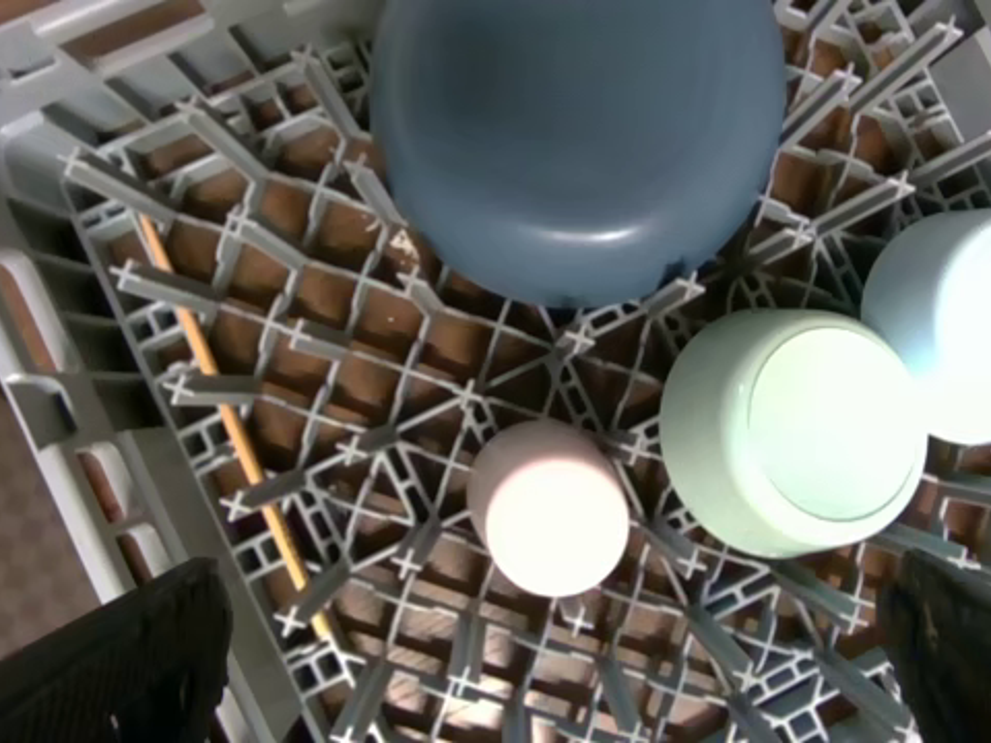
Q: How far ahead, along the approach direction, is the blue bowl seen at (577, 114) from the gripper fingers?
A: Approximately 227 millimetres.
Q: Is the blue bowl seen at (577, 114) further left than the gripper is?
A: no
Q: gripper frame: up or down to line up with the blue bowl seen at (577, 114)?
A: Up.
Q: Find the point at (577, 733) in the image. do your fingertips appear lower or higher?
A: Higher.
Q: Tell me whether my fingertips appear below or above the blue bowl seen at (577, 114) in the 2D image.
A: Below.
